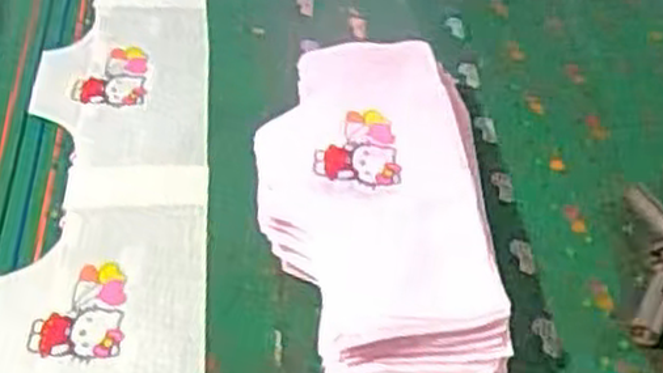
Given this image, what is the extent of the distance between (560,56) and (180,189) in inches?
16.50

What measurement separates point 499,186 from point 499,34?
23.6 centimetres

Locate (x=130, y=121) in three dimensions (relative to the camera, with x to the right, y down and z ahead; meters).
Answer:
(-0.180, -0.059, 0.860)

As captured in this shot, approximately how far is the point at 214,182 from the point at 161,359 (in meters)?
0.17

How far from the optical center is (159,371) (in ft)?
2.21

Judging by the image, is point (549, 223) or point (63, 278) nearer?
point (63, 278)

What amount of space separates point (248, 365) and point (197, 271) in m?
0.09

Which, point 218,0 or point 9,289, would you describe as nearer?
point 9,289

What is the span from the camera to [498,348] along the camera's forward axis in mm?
643

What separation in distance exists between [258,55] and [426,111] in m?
0.22

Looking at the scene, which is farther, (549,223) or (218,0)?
(218,0)

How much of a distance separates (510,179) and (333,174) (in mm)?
180

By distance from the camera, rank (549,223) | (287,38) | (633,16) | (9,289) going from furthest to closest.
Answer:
(633,16) > (287,38) > (549,223) > (9,289)

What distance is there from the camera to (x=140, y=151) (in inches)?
32.42

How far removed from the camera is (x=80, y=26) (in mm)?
934

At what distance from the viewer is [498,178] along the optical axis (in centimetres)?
82.4

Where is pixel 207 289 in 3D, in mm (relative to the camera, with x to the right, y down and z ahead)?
(-93, 77, 725)

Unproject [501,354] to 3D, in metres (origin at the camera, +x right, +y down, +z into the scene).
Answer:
(0.113, 0.111, 0.645)

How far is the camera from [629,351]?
0.70 m

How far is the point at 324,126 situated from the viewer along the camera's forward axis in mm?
764

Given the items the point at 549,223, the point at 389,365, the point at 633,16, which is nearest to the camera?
the point at 389,365

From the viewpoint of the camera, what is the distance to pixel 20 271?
72.2 cm

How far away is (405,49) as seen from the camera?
85.5 cm
